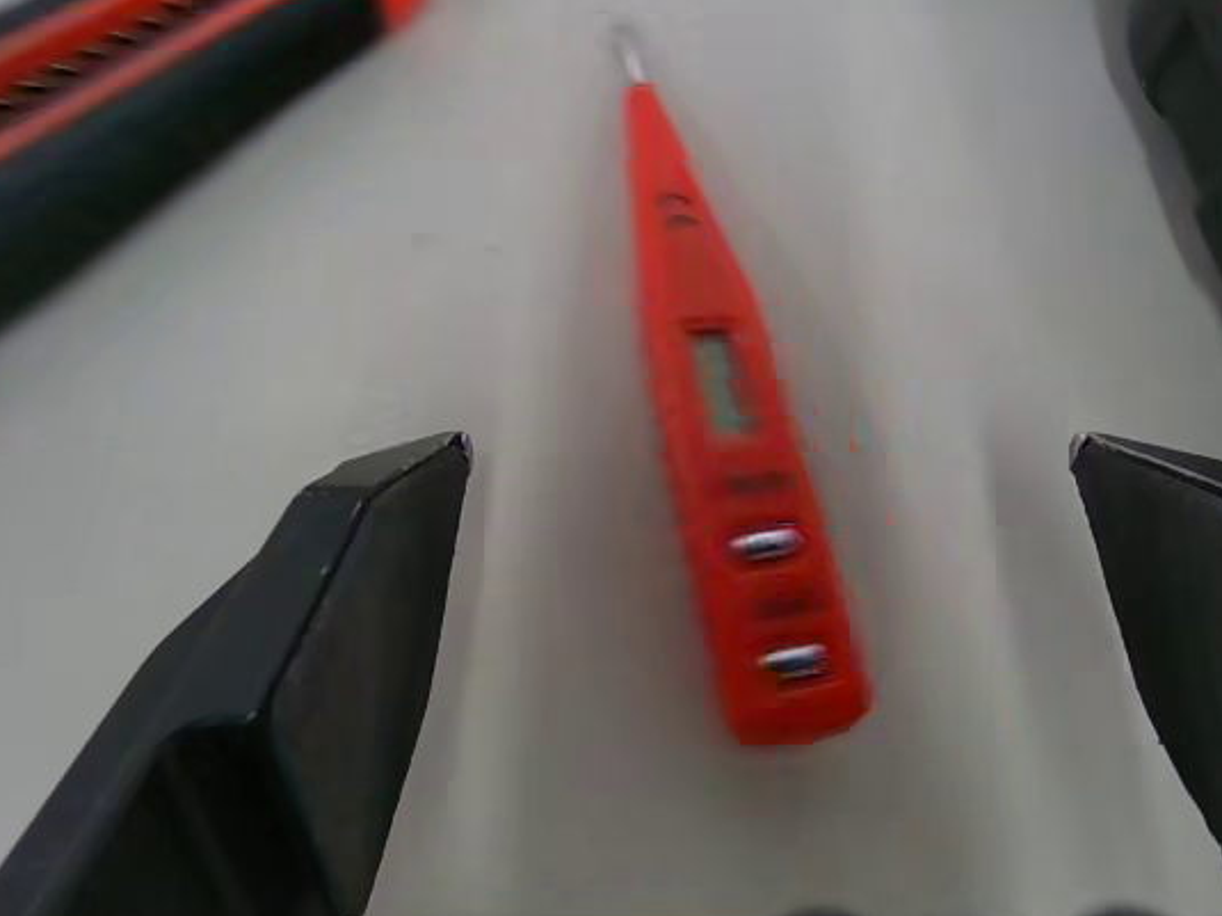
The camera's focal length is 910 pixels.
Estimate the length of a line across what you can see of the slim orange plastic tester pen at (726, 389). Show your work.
True size ≈ 1.8 cm
Edges: (652, 410), (778, 376)
Size in the image = √((778 - 652)² + (410 - 376)²) = 131 px
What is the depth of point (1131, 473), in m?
0.092
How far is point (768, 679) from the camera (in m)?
0.102
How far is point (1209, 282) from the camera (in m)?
0.156
